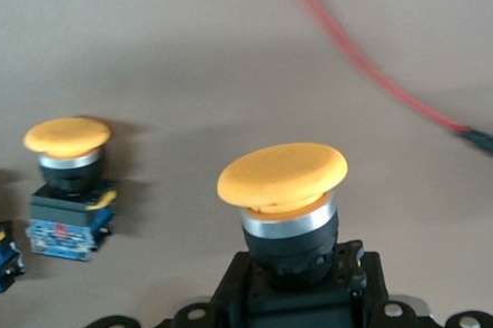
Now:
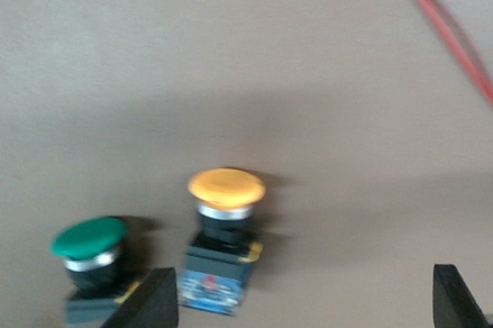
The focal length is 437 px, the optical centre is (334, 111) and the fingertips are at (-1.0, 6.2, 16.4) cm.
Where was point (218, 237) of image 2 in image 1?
[58, 186]
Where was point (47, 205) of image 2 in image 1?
out of view
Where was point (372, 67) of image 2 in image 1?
[210, 10]
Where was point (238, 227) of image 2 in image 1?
[80, 175]
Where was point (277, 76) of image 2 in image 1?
[114, 22]
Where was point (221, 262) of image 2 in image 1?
[68, 210]
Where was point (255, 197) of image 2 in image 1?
[96, 145]
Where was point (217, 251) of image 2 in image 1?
[63, 200]
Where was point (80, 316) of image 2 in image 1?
out of view
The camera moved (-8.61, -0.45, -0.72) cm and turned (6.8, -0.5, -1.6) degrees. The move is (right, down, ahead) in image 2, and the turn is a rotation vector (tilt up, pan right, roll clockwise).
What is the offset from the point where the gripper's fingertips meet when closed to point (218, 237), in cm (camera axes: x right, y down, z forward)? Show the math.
Match in image 1: (58, 186)
Lens distortion: small
With the camera's turn undone = (58, 186) rotated by (-6.8, 0.5, 1.6) degrees = (53, 232)
Shift in x = 53 - 218 = -165 px
Pixels from centre = 53 - 334 = -281 px
Depth = (focal length × move right - pixels from centre × move ahead) / shift = (437 × (-8.61) - (-281) × (-0.72)) / (-165) = (-3762.57 - 202.32) / (-165) = -3964.89 / (-165) = 24.0 cm
Right of the camera = (x - centre x) × depth / focal length = (218 - 334) × 24.0 / 437 = -6.4 cm
Down from the camera = (y - centre y) × depth / focal length = (237 - 111) × 24.0 / 437 = 6.9 cm
Offset = (right, down, depth) - fingertips = (-6.4, 6.9, 24.0) - (-1.0, 6.2, 16.4) = (-5.4, 0.7, 7.6) cm
Would the fingertips close on that exact spot? no
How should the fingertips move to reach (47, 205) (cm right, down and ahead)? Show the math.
Match in image 1: out of view, so can't triangulate
Depth by eye ≈ 27.2 cm
Right of the camera ≈ -18.1 cm
Down from the camera ≈ 5.9 cm
Offset = (right, down, depth) - fingertips = (-18.1, 5.9, 27.2) - (-1.0, 6.2, 16.4) = (-17.1, -0.3, 10.8) cm
Would the fingertips close on that exact spot? no
